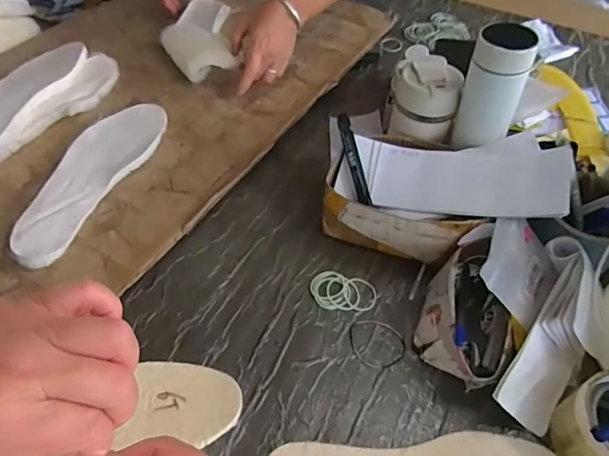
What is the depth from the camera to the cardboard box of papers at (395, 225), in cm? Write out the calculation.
Edges: (329, 117), (455, 245)
Actual size across the line of sight ≈ 22.9 cm
Size in pixels = √((455 - 329)² + (245 - 117)²) = 180 px
Focal length ≈ 480 px
Distance from the camera = focal length × actual size / size in pixels = 480 × 22.9 / 180 = 61.1 cm
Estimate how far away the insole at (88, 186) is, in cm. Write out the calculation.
Edges: (152, 104), (14, 258)
Actual size across the line of sight ≈ 27.7 cm
Size in pixels = √((152 - 14)² + (258 - 104)²) = 207 px
Distance from the camera = focal length × actual size / size in pixels = 480 × 27.7 / 207 = 64.2 cm
